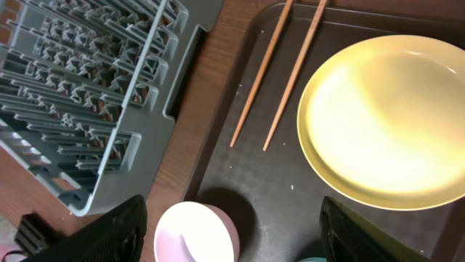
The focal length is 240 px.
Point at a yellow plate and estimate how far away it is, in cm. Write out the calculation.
Position in the image: (381, 113)
Opposite edges: (381, 37), (381, 207)
Span in pixels = 207 - 37 = 170 px
Actual span ~ 18.3 cm
Depth = focal length * actual span / span in pixels = 240 * 18.3 / 170 = 25.8 cm
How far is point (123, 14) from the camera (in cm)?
46.0
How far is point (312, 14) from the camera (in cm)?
30.6
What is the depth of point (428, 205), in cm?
22.4
